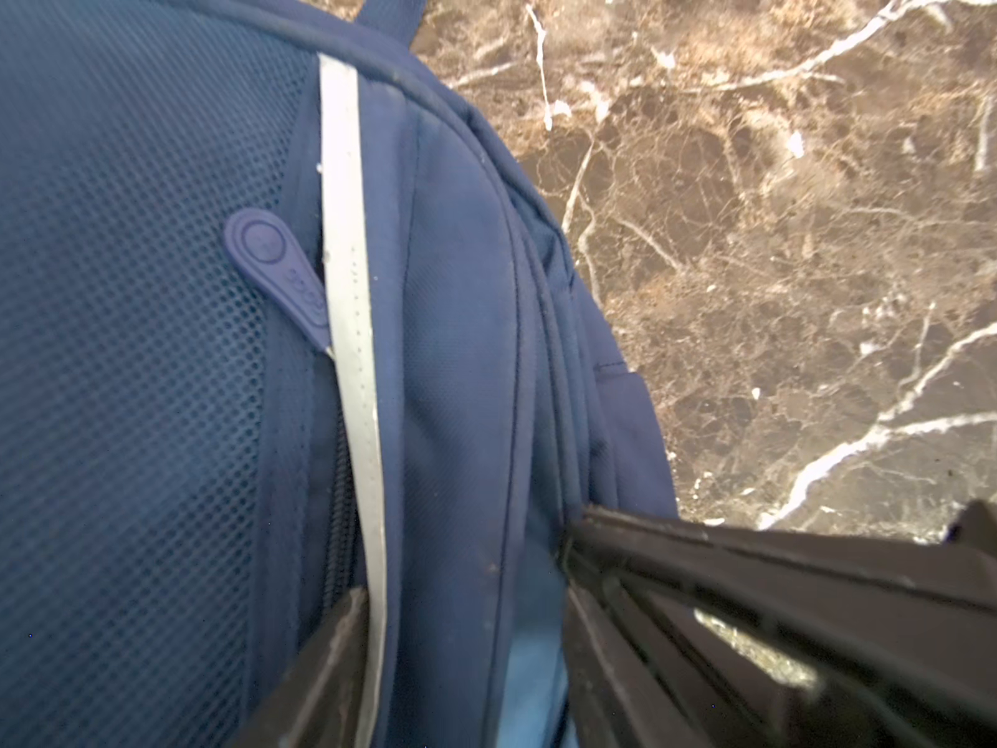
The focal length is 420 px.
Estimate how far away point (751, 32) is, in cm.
20.8
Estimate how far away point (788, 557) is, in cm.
8.3
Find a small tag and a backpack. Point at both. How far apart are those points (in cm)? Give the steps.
Small tag: pixel (263, 250), depth ≈ 8.7 cm
Backpack: pixel (164, 250), depth ≈ 8.1 cm
Difference in the image plane ≈ 1.6 cm
Depth difference = 8.7 − 8.1 = 0.6 cm
Distance = √(difference in the image plane² + depth difference²) = √(1.6² + 0.6²) = 1.7 cm
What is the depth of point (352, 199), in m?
0.10
